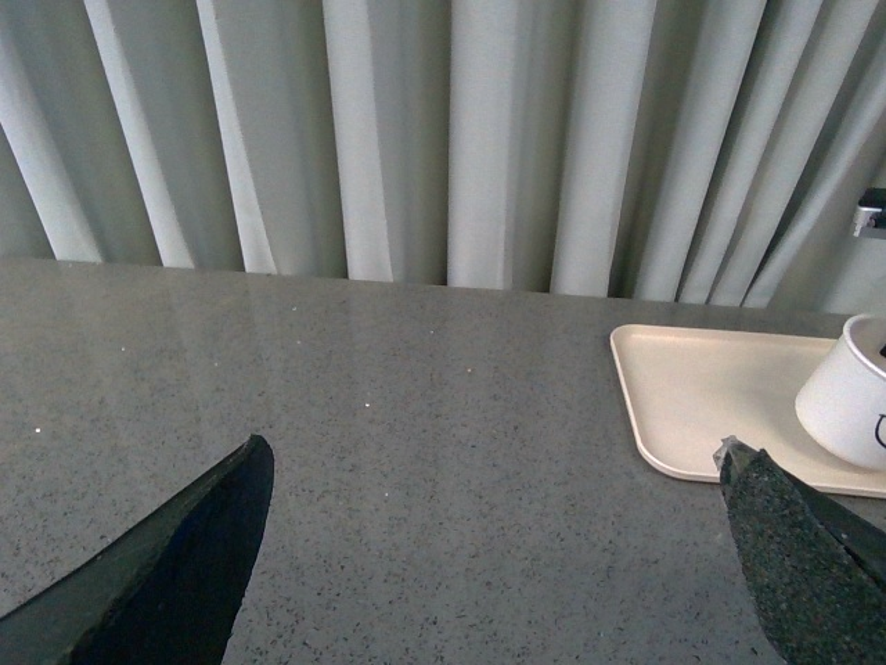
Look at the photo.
The lateral move that lines the hand up with the mug located at x=849, y=395 is 0.277 meters to the right.
Along the tool axis, the mug located at x=849, y=395 sits beyond the tool tip by 0.235 meters.
